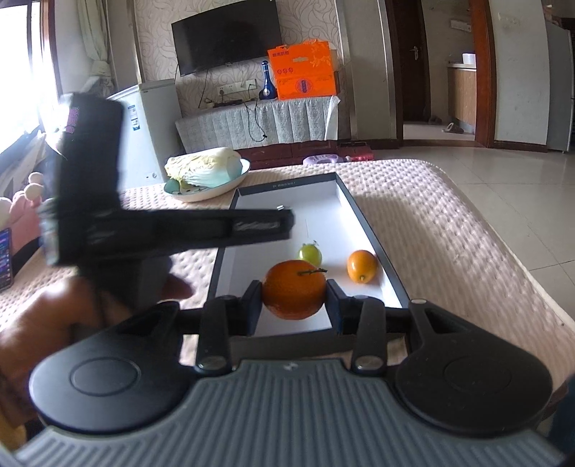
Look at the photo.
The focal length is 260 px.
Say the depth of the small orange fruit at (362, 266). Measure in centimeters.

25.8 centimeters

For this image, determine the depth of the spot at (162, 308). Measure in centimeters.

8.0 centimeters

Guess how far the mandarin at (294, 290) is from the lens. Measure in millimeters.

124 millimeters

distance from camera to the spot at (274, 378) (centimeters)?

5.1 centimeters

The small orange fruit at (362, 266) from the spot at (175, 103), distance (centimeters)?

228.0 centimeters

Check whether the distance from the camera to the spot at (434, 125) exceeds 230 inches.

No

